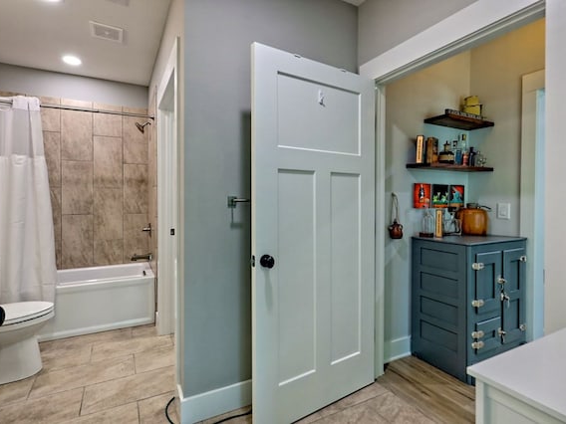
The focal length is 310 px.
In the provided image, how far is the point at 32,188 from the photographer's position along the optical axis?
8.97 ft

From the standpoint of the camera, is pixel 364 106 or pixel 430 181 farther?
pixel 430 181

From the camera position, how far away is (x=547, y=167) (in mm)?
1206

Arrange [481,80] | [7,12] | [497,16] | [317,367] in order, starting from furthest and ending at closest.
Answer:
[481,80] → [7,12] → [317,367] → [497,16]

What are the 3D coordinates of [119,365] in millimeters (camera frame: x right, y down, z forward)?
(-1217, 1141, 2250)

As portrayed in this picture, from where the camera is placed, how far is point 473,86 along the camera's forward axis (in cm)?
277

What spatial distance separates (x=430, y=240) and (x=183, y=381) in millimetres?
1876

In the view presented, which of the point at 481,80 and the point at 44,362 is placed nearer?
the point at 44,362

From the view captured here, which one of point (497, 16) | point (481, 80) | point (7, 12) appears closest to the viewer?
point (497, 16)

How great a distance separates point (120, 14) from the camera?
2.18 m

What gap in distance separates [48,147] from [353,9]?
321cm

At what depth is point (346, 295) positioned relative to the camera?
1868 millimetres

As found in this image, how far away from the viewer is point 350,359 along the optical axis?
1.89 m

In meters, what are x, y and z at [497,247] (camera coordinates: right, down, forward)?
(1.48, 0.25, 2.20)

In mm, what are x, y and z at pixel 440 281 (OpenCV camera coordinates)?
(1114, 490, 2232)

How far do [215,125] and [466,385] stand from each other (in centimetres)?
226

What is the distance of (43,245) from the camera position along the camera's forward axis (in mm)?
2706

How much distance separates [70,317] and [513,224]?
3862 millimetres

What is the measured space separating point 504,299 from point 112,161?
12.8 ft

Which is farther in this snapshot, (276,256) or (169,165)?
(169,165)

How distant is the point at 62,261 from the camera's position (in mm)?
3258

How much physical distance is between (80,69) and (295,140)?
2.83 metres

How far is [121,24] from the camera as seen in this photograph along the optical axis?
230 centimetres
